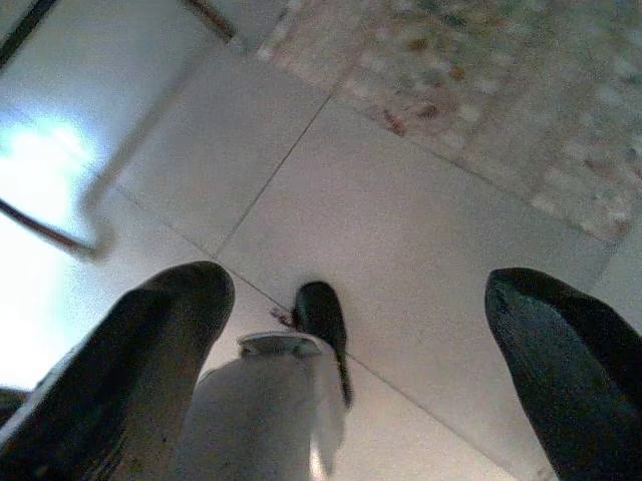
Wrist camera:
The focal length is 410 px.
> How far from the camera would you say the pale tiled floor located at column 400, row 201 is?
62.7 centimetres
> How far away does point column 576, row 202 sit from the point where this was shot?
60.2 centimetres
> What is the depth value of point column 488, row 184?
61.8 centimetres
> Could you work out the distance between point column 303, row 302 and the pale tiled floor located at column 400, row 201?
21.3 centimetres
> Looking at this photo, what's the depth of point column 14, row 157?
68.1 centimetres
